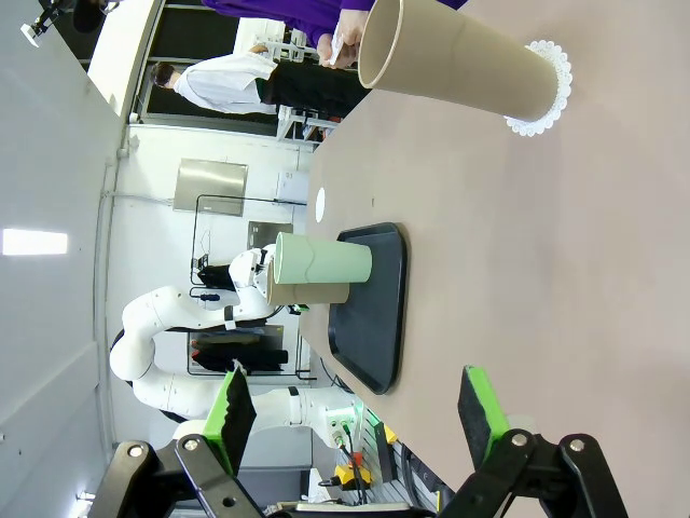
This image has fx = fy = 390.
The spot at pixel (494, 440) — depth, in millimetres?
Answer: Somewhere near 95 millimetres.
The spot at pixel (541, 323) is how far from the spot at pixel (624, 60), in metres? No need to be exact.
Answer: approx 0.22 metres
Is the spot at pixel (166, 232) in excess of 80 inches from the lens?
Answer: yes
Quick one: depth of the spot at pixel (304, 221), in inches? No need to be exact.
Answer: It's about 178 inches away.
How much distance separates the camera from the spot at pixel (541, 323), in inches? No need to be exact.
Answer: 12 inches, roughly.
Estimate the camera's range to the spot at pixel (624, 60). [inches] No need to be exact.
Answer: Estimated at 8 inches.
